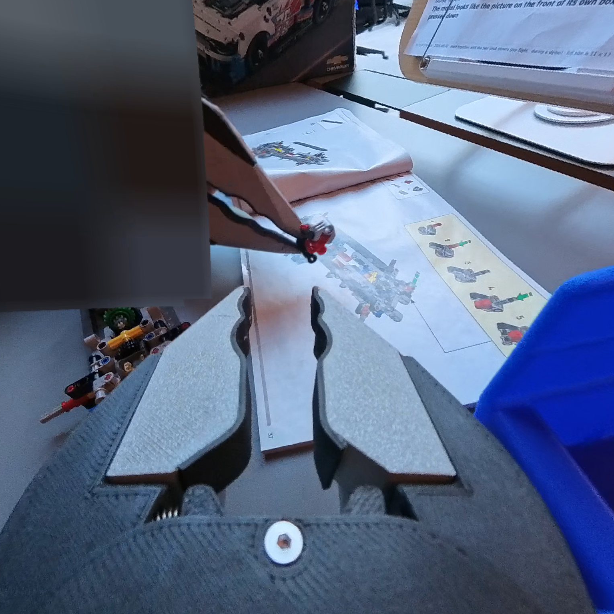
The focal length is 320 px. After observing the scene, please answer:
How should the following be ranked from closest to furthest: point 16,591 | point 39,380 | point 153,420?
point 16,591 < point 153,420 < point 39,380

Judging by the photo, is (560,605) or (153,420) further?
(153,420)

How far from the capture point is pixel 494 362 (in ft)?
0.62

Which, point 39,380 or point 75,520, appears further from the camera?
point 39,380

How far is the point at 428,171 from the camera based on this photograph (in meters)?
0.36

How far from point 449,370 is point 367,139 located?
13.49 inches

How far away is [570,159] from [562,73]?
90mm

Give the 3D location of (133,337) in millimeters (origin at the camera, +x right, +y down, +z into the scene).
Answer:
(-124, 22, 220)

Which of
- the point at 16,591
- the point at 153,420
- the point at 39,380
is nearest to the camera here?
the point at 16,591

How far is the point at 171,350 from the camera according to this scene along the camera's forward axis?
0.09 m

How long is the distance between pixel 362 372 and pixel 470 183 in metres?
0.31

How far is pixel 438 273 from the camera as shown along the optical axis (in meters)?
0.25

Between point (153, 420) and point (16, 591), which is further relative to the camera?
point (153, 420)

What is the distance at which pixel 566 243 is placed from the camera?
25.1cm

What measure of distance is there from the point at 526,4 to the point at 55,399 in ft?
1.65

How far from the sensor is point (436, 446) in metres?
0.07

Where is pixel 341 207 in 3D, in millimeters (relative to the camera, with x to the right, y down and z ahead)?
(33, -97, 330)

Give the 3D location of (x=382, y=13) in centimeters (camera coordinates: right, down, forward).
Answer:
(70.9, -283.9, 334.7)

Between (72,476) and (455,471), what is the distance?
0.07 m

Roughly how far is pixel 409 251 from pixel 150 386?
0.767 feet

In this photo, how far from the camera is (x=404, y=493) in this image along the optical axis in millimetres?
61

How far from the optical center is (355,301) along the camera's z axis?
0.787 ft

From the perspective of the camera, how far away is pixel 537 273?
0.767ft
